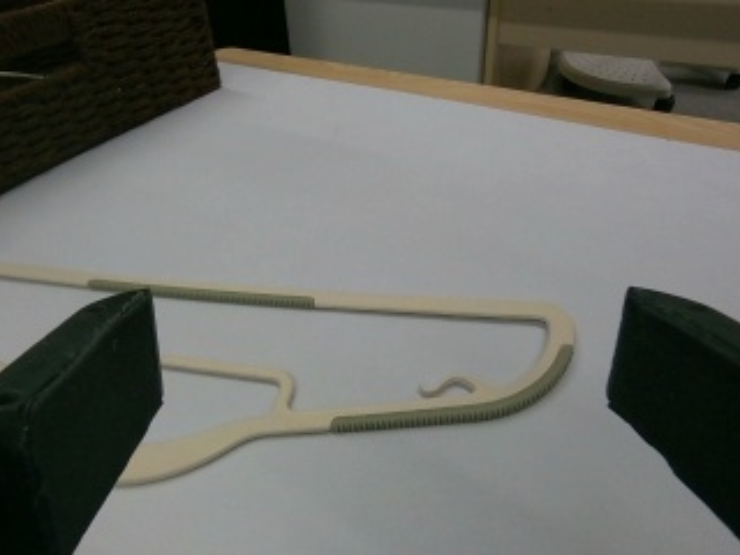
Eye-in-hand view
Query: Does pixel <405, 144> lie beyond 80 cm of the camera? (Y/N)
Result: N
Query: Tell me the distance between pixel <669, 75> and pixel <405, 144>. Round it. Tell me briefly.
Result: The straight-line distance between pixel <669, 75> and pixel <405, 144> is 185 cm.
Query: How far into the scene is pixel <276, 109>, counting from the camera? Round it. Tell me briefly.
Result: The distance between the lens and pixel <276, 109> is 49 cm.
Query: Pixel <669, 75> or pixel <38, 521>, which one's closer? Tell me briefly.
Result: Between pixel <669, 75> and pixel <38, 521>, the nearer to the camera turns out to be pixel <38, 521>.
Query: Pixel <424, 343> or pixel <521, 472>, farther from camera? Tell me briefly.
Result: As for pixel <424, 343> and pixel <521, 472>, the farther away is pixel <424, 343>.
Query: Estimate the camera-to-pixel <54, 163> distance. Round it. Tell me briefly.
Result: From the lens, pixel <54, 163> is about 42 cm away.
